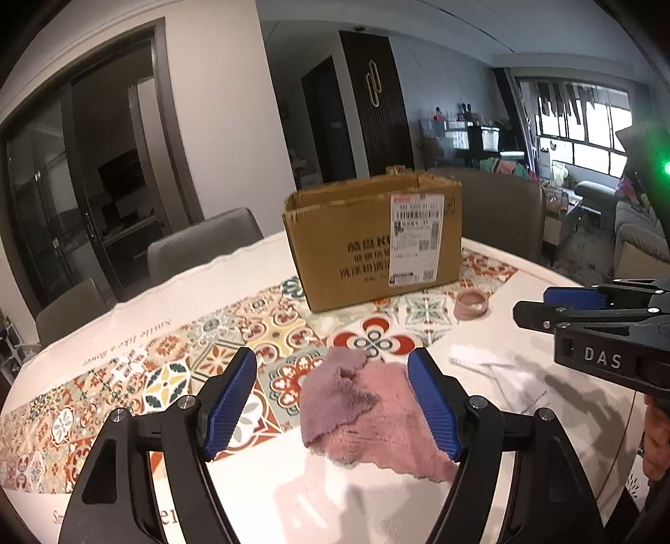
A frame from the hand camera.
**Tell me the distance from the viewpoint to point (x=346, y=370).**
210 millimetres

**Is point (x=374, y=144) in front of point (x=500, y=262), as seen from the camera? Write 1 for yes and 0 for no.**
0

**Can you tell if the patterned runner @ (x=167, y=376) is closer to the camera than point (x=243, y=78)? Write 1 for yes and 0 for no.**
1

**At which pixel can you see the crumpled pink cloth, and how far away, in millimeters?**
(x=368, y=415), 185 millimetres

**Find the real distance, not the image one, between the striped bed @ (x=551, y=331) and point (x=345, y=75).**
not in view

